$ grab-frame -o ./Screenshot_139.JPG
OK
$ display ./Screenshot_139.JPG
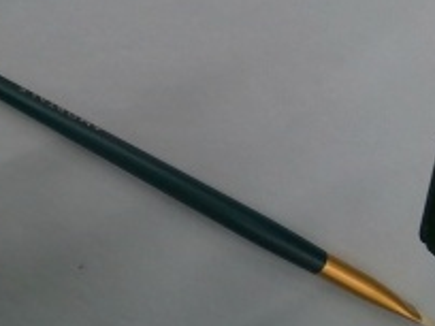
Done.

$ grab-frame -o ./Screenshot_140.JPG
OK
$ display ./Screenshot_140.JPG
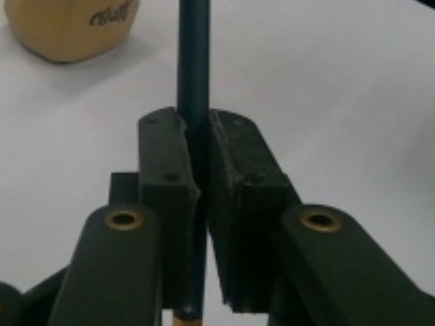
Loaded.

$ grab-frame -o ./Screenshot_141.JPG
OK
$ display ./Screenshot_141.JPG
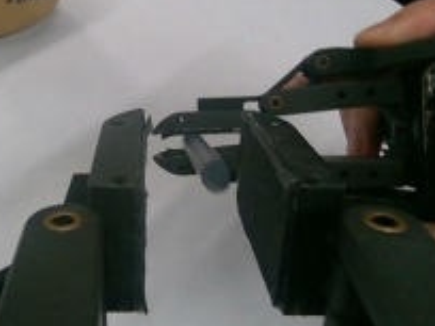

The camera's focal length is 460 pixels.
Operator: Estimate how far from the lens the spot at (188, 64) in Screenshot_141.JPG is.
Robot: about 32.3 cm
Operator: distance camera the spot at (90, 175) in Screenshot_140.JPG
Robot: about 22.8 cm
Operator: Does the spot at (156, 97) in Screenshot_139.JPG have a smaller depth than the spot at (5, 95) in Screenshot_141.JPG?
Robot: yes
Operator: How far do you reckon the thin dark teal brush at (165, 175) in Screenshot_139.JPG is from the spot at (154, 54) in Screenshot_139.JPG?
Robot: about 3.4 cm
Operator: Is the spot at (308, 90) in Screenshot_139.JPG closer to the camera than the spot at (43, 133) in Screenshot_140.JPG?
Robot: yes
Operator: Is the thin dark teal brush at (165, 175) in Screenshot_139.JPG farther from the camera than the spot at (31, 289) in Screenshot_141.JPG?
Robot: yes
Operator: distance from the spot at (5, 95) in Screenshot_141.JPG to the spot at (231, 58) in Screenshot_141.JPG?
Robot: about 16.7 cm
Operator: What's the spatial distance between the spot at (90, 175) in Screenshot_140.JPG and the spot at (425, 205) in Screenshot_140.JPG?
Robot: about 20.0 cm
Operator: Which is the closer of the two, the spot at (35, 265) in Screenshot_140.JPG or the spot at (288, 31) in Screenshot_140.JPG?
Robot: the spot at (35, 265) in Screenshot_140.JPG
